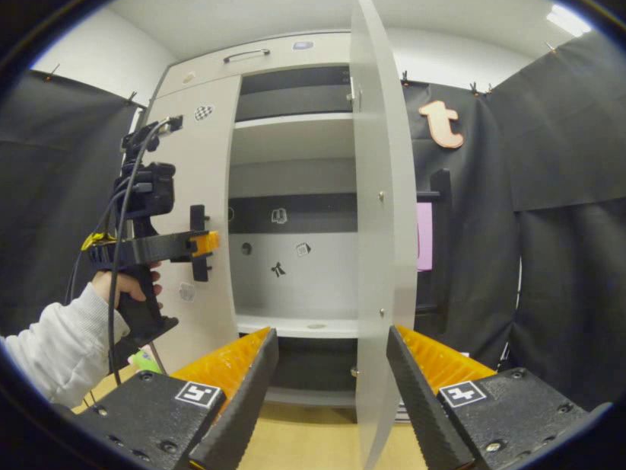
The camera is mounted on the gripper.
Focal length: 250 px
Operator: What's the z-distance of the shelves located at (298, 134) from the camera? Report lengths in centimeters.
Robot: about 47.3 centimeters
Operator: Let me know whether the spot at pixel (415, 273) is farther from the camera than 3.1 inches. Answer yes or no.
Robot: yes
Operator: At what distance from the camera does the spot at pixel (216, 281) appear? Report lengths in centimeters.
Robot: about 42.0 centimeters
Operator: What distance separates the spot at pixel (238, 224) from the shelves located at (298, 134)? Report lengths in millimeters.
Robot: about 392 millimeters
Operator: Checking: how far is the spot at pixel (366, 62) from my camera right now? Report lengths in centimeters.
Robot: about 17.8 centimeters
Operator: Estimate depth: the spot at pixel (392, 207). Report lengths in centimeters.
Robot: about 13.6 centimeters
